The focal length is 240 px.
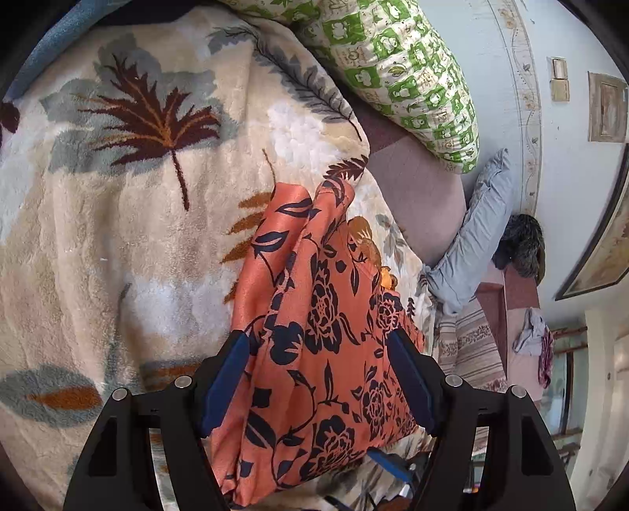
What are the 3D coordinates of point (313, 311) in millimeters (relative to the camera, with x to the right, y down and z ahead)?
(-3, 36, 203)

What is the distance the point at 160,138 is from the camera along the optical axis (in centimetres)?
12.4

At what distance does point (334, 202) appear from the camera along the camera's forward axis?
0.20 meters

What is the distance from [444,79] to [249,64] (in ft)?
0.95

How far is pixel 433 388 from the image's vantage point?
70 millimetres

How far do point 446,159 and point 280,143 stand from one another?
1.199 ft

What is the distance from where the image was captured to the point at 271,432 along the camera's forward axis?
128 mm

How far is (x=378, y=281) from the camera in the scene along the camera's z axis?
330 millimetres

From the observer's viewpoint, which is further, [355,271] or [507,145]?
[507,145]

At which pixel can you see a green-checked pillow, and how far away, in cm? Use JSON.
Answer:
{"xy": [413, 79], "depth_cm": 24.6}

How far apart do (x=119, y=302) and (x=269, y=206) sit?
13.6 centimetres

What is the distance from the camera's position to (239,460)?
0.11 m

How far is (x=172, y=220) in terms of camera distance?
133 mm

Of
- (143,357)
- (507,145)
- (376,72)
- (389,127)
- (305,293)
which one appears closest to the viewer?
(143,357)

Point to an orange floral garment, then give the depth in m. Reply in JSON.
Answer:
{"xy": [315, 354], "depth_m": 0.187}

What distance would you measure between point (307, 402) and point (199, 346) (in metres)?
0.09

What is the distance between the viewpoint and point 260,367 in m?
0.15

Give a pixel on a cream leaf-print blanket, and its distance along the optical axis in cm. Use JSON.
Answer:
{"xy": [118, 244], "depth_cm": 10.4}

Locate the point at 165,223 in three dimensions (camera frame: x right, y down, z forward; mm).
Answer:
(-95, -28, 129)

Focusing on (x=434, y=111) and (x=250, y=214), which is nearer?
(x=250, y=214)

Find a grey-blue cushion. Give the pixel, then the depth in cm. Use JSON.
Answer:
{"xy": [472, 244], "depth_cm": 62.5}
